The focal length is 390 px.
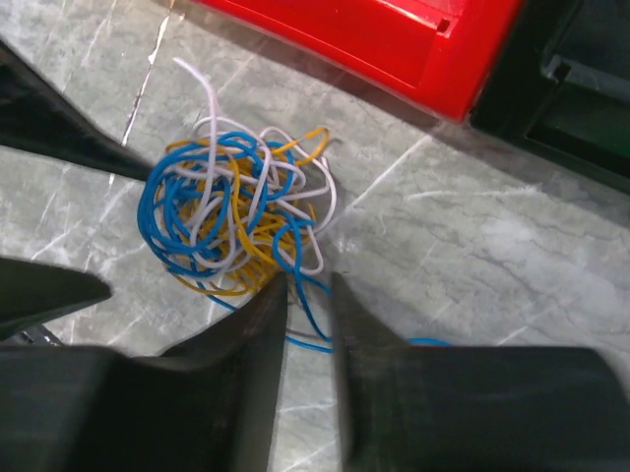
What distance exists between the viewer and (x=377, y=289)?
0.156 m

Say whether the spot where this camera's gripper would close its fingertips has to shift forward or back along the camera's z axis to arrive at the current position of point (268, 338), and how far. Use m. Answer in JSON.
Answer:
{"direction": "back", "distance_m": 0.052}

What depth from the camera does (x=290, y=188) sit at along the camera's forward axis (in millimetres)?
152

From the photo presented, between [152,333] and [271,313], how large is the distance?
128 mm

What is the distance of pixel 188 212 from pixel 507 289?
12.0cm

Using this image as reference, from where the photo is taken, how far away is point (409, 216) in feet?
0.488

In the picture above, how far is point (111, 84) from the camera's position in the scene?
195 mm

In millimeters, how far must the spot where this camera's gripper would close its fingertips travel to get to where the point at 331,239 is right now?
22

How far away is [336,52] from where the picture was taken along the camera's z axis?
0.120 meters

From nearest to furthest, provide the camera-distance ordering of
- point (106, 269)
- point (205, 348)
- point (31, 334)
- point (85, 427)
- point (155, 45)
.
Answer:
point (85, 427) < point (205, 348) < point (155, 45) < point (106, 269) < point (31, 334)

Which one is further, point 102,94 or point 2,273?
point 102,94

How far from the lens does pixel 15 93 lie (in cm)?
8.5

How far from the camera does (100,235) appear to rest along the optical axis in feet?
0.678

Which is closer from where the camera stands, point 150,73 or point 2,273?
point 2,273

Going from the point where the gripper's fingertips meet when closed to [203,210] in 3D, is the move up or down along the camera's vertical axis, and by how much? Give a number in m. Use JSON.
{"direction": "up", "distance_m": 0.026}

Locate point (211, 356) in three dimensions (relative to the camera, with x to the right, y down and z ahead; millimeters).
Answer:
(-21, 23, 71)

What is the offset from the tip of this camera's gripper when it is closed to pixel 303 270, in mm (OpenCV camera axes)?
(-3, -3, 15)

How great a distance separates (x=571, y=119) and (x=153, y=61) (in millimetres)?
177

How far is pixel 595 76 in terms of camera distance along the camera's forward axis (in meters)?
0.087

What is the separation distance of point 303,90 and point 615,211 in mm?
121

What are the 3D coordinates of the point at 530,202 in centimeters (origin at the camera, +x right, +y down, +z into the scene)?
(7.2, -1.1, 13.4)

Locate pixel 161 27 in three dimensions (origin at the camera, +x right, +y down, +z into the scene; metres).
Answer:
(-0.076, -0.098, 0.181)

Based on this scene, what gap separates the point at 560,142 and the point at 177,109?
15.8cm

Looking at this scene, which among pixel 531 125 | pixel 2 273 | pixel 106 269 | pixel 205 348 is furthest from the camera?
pixel 106 269

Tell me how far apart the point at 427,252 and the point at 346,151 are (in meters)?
0.051

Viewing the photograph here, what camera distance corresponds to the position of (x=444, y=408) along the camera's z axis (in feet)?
0.099
